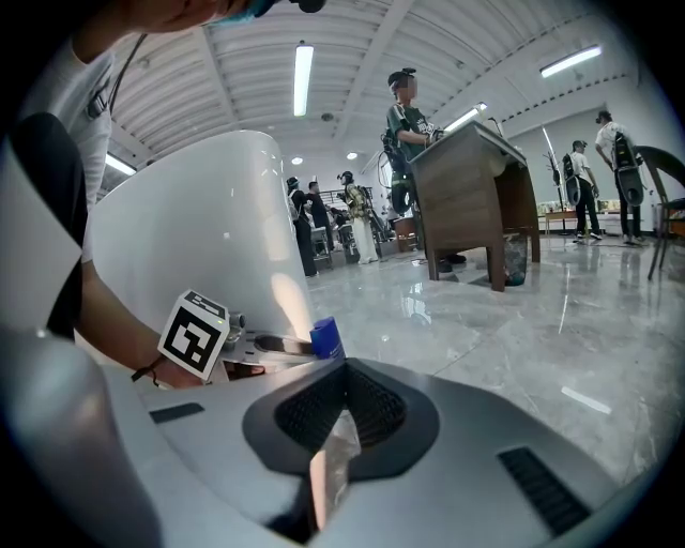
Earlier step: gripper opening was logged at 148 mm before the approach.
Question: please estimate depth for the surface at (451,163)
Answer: 24.0 inches or so.

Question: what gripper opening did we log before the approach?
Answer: The logged gripper opening was 148 mm.

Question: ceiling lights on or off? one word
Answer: On

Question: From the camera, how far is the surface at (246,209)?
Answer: 9.5 inches from the camera.

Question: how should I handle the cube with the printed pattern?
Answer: Keep fingers off its printed faces so the pattern stays visible.

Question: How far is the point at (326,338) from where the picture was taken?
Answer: Roughly 9.0 inches.

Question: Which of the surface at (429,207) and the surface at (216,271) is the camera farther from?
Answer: The farther one is the surface at (429,207).

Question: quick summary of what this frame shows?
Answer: A fisheye view over a gripper next to a large glossy white curved object, with a hand near a black-and-white marker cube and several people in a bright room with a wooden desk behind.

